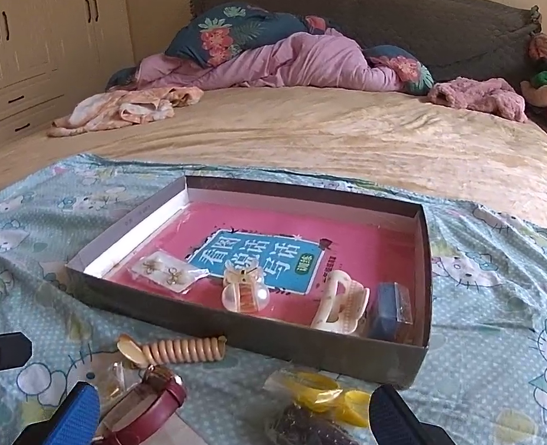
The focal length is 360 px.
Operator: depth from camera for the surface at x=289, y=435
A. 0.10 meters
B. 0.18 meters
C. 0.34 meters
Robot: B
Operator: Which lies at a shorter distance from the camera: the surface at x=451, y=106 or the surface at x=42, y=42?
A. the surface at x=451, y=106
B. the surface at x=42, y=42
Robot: A
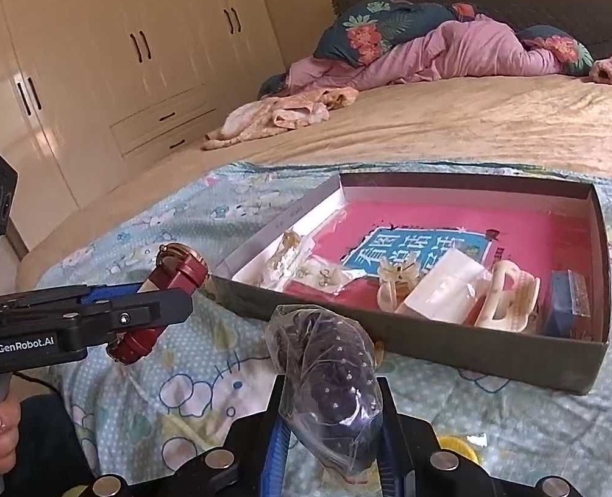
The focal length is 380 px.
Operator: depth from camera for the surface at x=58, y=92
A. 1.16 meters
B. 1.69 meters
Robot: B
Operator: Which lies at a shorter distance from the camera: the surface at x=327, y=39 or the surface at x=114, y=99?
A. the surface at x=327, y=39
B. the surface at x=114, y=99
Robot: A
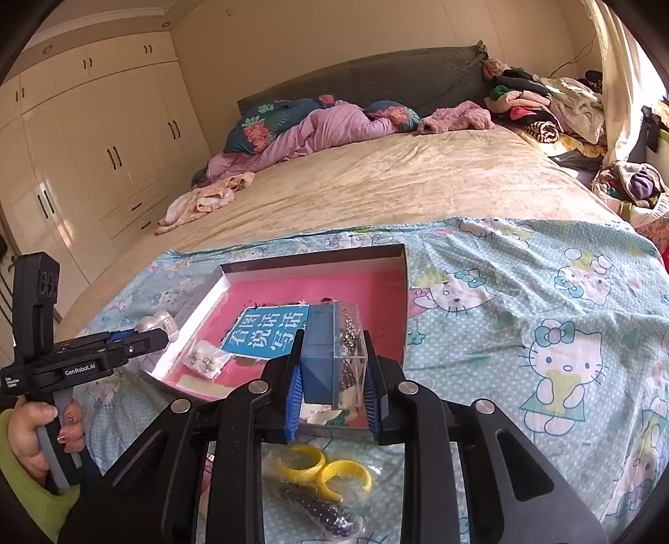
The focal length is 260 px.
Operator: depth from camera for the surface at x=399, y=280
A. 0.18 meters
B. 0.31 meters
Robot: B
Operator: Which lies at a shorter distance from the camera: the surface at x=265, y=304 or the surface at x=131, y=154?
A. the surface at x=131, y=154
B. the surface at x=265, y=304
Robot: B
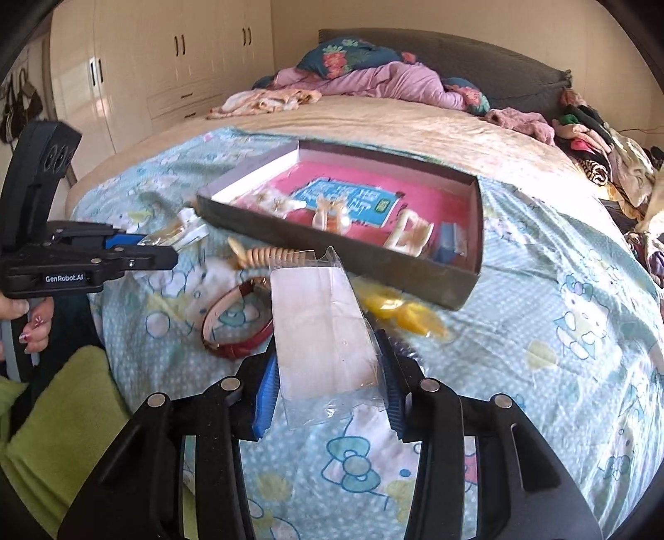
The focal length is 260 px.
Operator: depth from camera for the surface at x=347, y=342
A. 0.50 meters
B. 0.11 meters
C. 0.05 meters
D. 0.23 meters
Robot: B
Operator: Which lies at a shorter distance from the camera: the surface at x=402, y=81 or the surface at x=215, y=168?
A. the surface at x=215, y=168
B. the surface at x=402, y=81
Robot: A
